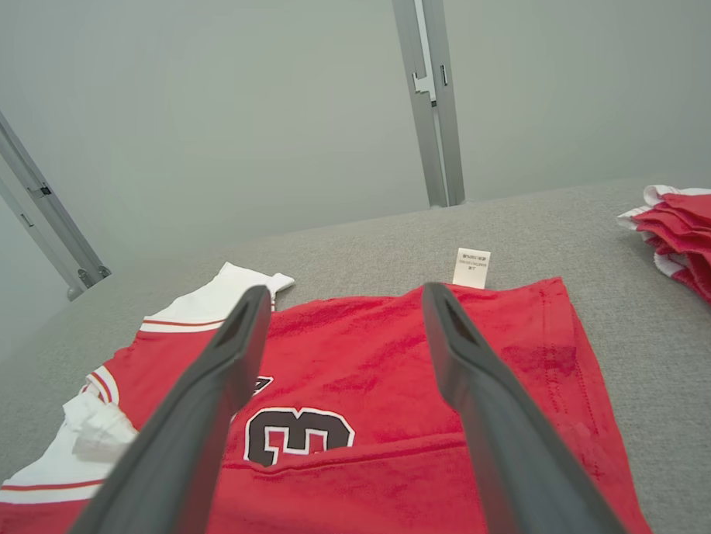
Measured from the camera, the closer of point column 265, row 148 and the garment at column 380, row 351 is the garment at column 380, row 351.
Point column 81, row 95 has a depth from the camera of 81.8 cm.
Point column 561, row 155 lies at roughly 71.5 cm from the camera.
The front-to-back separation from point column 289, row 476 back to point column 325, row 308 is 10.5 cm.
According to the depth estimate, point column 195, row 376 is 7.6 cm from the camera.
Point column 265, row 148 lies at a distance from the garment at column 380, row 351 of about 64.6 cm.
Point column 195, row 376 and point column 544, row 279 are 31.5 cm apart.
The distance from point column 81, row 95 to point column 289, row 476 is 97.6 cm.
